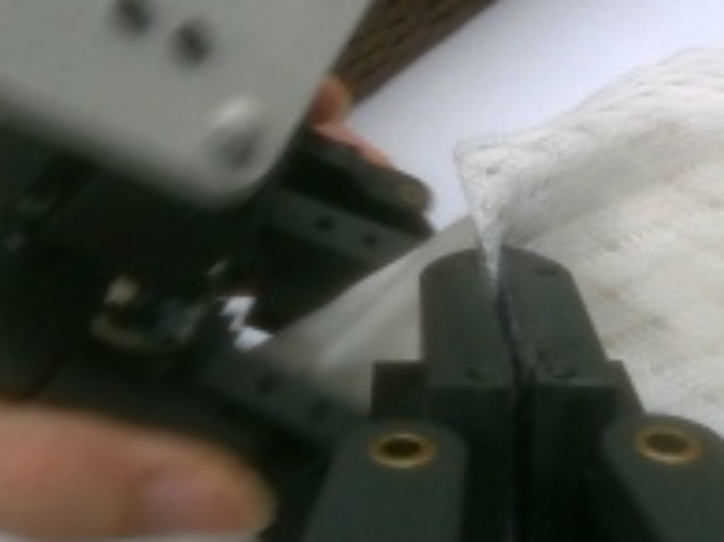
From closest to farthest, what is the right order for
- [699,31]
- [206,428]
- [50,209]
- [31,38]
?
[31,38], [50,209], [206,428], [699,31]

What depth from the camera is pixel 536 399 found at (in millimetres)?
97

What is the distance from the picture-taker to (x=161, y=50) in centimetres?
7.1

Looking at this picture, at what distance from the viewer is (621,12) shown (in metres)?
0.389

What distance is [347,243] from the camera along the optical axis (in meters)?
0.168

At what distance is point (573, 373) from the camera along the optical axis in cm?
9.8

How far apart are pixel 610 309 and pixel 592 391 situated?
0.222 ft

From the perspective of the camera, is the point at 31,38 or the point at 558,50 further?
the point at 558,50

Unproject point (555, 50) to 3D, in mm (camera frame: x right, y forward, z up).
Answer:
(94, 384, 107)

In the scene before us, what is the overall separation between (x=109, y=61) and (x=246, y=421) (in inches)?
2.93

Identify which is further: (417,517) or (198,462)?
(198,462)

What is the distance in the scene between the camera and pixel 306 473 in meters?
0.144

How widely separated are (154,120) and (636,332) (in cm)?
11.7

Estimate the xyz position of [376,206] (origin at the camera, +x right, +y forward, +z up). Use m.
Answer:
(0.004, 0.177, 0.014)

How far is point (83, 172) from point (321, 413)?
0.065m

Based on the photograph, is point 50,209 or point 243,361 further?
point 243,361

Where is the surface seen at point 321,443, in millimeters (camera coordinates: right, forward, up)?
(-7, 141, -30)

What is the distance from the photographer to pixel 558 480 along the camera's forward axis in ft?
0.321

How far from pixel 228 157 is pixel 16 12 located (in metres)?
0.020

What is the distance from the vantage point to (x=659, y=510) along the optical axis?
77mm

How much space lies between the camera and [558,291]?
12.0cm

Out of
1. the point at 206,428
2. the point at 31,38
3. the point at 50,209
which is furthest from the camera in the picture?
the point at 206,428

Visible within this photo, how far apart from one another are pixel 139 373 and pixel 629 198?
10.5cm
